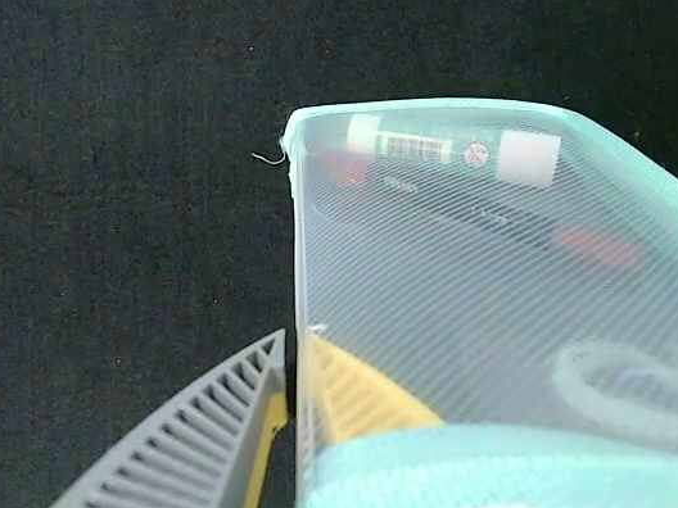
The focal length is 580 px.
the surface at x=538, y=261 camera range - 22 centimeters.
the surface at x=383, y=60 z distance from camera - 26 centimeters.
range the surface at x=550, y=144 to the surface at x=383, y=60 - 8 centimeters.
estimated 3D distance, the surface at x=538, y=261 to the surface at x=195, y=237 - 15 centimeters.
the surface at x=159, y=376 observed depth - 26 centimeters.
the surface at x=316, y=95 depth (from camera) - 26 centimeters.
the surface at x=195, y=237 camera distance - 26 centimeters.
